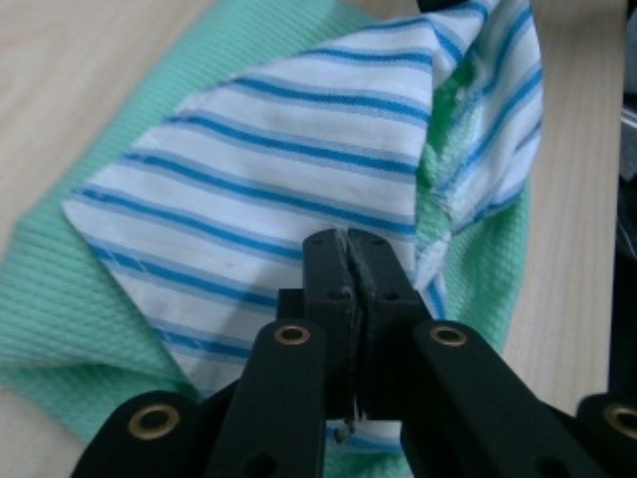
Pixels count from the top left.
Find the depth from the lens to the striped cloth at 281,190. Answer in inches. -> Roughly 4.9 inches.
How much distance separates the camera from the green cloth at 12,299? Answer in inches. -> Roughly 4.4 inches from the viewpoint.
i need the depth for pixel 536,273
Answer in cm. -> Estimated at 16.4 centimeters.
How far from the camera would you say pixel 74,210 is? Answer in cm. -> Depth: 12.1 centimeters.
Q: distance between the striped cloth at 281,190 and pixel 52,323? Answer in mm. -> approx 70 millimeters
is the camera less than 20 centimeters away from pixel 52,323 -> yes
